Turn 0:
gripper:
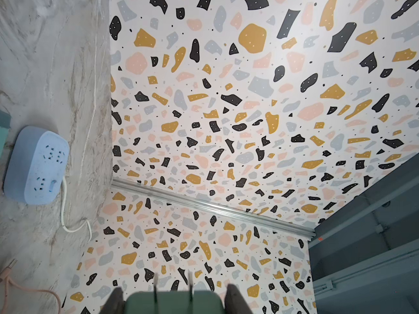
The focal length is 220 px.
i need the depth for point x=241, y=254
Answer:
~941 mm
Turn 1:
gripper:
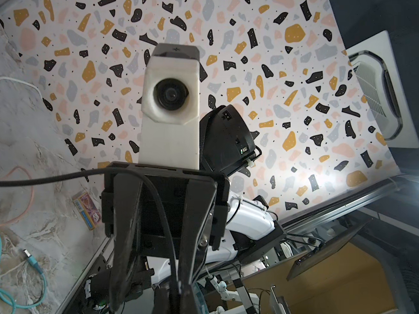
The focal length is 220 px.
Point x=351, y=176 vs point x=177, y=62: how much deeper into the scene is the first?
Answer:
~726 mm
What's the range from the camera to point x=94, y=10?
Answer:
~655 mm
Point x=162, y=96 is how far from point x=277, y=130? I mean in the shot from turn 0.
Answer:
~366 mm
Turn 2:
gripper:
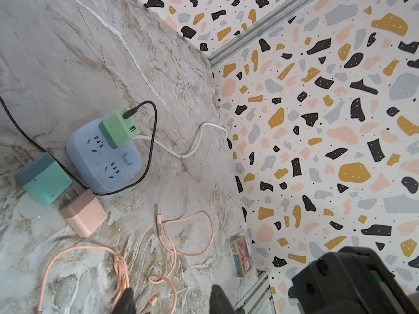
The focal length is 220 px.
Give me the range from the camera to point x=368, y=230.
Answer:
~649 mm
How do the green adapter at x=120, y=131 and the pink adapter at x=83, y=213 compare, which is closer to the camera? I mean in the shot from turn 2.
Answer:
the pink adapter
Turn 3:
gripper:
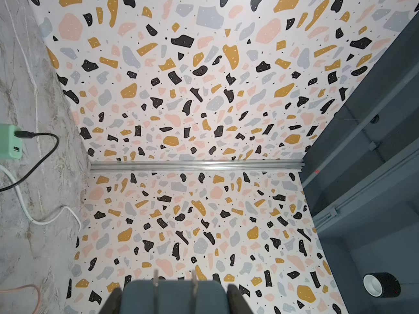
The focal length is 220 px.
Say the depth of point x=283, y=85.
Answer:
~779 mm
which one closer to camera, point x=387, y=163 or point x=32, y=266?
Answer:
point x=32, y=266
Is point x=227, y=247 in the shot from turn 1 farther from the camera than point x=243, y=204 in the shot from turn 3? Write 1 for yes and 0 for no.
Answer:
0
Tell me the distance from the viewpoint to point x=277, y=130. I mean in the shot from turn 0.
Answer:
~733 mm
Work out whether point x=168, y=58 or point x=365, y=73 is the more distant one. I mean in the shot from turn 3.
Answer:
point x=365, y=73
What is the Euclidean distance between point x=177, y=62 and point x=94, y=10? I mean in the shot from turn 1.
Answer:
~730 mm
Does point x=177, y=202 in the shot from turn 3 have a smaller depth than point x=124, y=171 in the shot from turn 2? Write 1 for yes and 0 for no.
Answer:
0
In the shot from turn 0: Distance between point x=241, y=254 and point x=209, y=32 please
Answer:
~787 mm
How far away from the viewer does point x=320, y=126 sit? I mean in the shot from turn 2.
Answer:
~714 mm
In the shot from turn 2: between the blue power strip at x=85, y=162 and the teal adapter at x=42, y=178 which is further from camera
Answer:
the blue power strip
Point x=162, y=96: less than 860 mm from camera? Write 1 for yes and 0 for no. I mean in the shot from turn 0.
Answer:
1
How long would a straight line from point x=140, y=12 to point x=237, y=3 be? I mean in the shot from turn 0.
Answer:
~214 mm
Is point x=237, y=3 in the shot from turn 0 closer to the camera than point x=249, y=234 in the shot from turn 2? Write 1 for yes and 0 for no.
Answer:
1
